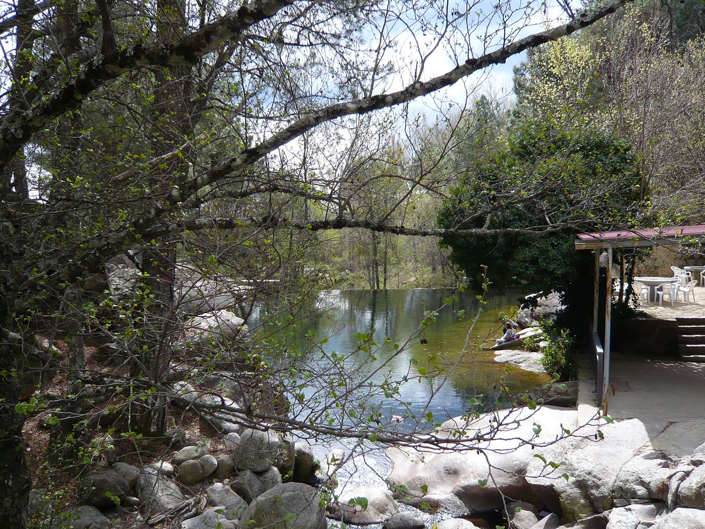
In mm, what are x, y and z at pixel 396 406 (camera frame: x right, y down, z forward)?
(863, 2796, 10383)

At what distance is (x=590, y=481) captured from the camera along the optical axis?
5664mm

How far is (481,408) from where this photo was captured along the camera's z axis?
995 centimetres

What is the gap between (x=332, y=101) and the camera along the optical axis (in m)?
4.86

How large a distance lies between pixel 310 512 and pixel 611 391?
203 inches

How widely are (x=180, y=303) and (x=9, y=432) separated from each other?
139cm

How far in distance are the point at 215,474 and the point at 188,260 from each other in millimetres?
3803

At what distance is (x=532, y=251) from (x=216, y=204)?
633 cm

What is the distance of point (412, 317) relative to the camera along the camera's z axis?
20.3 meters

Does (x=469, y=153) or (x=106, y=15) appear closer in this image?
(x=106, y=15)

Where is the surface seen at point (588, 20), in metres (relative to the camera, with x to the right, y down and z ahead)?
(1.39, -1.44, 3.11)

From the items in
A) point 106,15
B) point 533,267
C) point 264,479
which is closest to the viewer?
point 106,15

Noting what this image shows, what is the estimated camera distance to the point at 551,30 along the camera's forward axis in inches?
121

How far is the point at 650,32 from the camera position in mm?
15312

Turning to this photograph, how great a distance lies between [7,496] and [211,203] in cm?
309

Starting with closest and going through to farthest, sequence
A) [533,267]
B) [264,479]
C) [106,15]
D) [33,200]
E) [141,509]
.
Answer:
[106,15] → [33,200] → [141,509] → [264,479] → [533,267]

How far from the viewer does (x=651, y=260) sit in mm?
21297

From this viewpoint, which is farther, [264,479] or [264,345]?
[264,479]

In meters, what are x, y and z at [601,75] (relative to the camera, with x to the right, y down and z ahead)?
(8.72, -6.62, 18.47)

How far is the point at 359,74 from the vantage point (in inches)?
193

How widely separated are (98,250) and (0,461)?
1451 mm

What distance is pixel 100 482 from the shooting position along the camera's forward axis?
5.58 meters

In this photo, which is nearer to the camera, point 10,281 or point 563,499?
point 10,281
